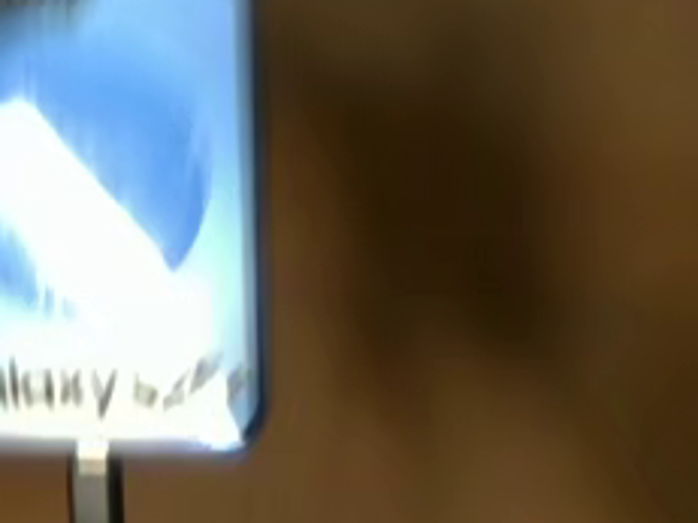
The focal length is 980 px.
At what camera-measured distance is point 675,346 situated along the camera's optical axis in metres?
0.363

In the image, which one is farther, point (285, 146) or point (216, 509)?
point (285, 146)

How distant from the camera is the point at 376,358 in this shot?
1.235ft

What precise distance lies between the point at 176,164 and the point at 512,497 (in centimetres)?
20.4

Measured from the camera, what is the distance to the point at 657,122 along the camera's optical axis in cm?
40.8

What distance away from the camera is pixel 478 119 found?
0.421m

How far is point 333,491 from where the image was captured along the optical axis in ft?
1.158

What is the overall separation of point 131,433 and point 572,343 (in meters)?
0.217

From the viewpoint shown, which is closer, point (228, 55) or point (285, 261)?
point (228, 55)

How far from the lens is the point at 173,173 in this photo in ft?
0.623

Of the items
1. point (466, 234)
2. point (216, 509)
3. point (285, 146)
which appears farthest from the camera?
point (285, 146)

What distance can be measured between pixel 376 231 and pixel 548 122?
82 mm

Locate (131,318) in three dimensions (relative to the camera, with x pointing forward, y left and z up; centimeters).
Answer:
(19.0, 4.3, -1.1)

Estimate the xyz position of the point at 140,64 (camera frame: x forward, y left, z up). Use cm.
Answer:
(19.1, 4.1, 3.8)

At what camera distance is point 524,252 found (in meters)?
0.389

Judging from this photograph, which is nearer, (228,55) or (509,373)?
(228,55)

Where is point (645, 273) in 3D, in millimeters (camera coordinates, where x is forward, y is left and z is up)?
(378, -106, -5)

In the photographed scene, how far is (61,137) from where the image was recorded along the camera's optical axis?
192mm

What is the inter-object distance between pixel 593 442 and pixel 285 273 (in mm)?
134

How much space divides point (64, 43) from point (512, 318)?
0.227 m

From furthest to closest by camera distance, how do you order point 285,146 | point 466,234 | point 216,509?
point 285,146 → point 466,234 → point 216,509

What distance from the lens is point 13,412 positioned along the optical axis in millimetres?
191

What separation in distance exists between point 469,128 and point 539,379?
0.372 ft
